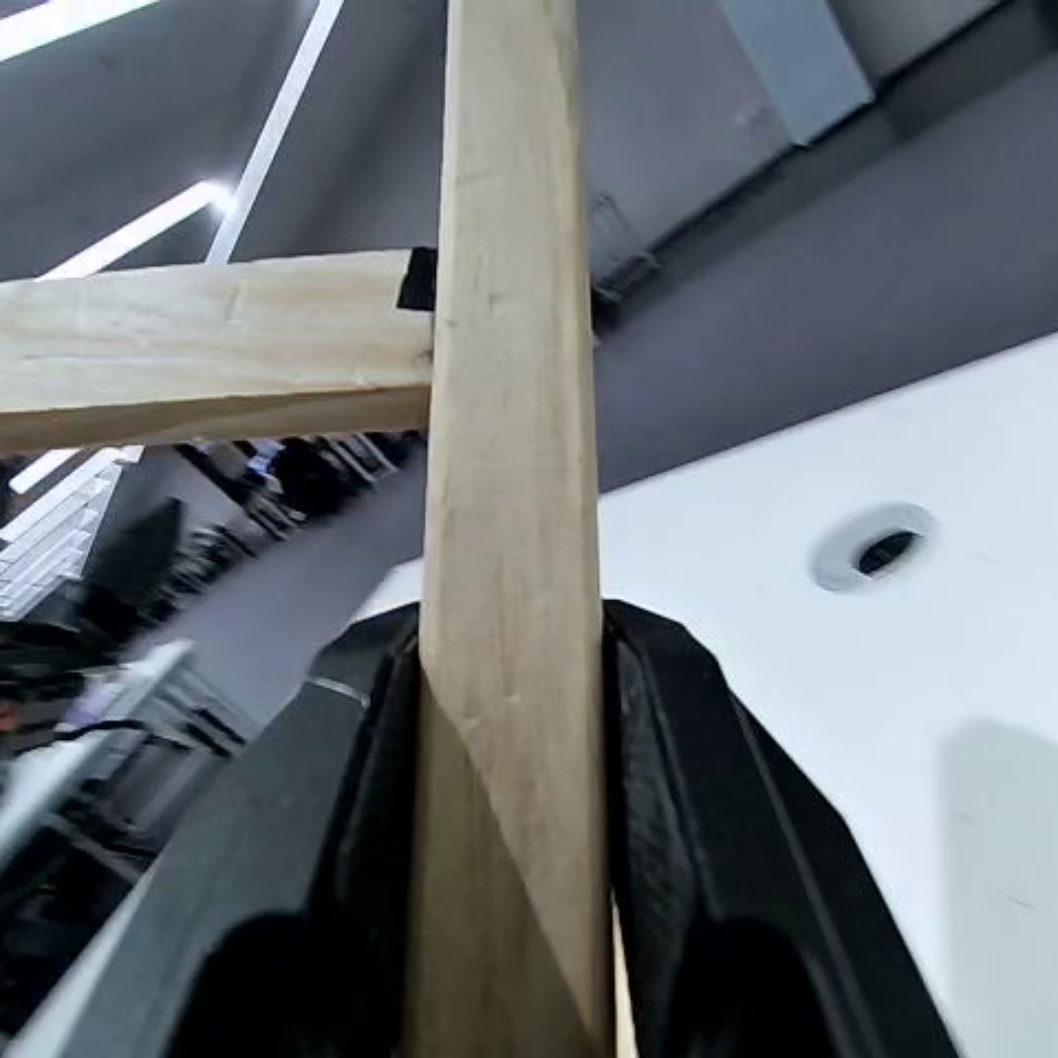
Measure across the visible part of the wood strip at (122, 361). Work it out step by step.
Physical span ≈ 2.8 cm
Opposite edges: (117, 274), (128, 439)
Span in pixels = √((128 - 117)² + (439 - 274)²) = 165 px
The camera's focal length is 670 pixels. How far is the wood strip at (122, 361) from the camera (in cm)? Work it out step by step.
Distance = focal length × physical span / span in pixels = 670 × 2.8 / 165 = 11.4 cm
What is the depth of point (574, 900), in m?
0.065
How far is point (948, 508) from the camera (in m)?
0.305
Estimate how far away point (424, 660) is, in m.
0.075
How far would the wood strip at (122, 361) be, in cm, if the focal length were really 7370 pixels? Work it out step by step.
Distance = focal length × physical span / span in pixels = 7370 × 2.8 / 165 = 125.1 cm
